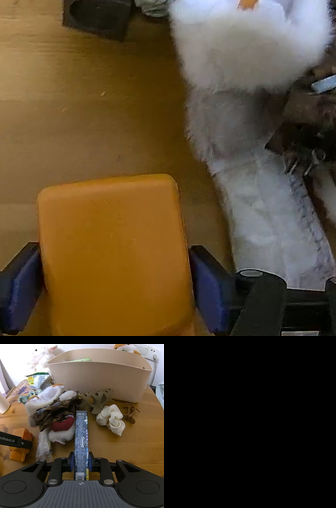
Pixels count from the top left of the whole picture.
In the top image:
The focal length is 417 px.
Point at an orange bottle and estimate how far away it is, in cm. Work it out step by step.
Location: (116, 259)
Edges: (44, 283), (190, 267)
Size in the image = sqrt((190 - 44)^2 + (283 - 267)^2) = 147 px
Actual size ≈ 4.7 cm
Depth = focal length * actual size / size in the image = 417 * 4.7 / 147 = 13.3 cm
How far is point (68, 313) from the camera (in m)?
0.124
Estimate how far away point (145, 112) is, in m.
0.197
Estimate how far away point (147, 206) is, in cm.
13.2
